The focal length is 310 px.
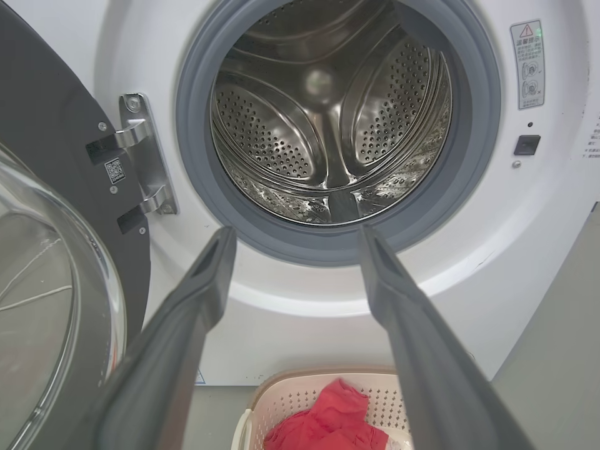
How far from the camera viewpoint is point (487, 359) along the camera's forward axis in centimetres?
52.1

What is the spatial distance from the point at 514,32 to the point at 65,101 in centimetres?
38.5

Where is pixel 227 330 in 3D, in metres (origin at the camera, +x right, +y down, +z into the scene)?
(-0.111, 0.161, 0.477)

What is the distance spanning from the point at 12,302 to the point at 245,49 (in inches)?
22.15

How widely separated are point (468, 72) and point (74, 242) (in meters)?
0.355

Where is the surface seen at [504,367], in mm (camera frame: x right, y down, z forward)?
(411, 288, 614)

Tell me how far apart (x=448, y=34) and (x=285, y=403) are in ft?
1.750

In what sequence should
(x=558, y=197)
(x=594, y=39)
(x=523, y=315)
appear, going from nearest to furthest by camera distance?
(x=594, y=39) → (x=558, y=197) → (x=523, y=315)

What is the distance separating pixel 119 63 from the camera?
0.939 ft

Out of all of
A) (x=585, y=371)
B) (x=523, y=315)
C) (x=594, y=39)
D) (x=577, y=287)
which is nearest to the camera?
(x=594, y=39)

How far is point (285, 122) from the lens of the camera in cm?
69.3

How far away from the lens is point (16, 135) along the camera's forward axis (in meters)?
0.206

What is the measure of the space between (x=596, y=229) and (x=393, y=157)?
0.792 meters

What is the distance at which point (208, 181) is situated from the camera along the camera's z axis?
35.9 cm

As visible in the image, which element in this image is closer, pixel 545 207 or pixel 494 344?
pixel 545 207

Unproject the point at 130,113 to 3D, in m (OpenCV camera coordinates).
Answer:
(-0.174, -0.114, 0.310)

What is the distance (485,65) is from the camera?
0.280 metres

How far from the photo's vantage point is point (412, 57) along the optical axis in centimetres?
62.7

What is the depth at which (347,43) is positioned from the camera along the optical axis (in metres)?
0.602

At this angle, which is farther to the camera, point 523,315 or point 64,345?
point 523,315

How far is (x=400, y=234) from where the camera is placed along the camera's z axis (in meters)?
0.398

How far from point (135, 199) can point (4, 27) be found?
16.6 cm
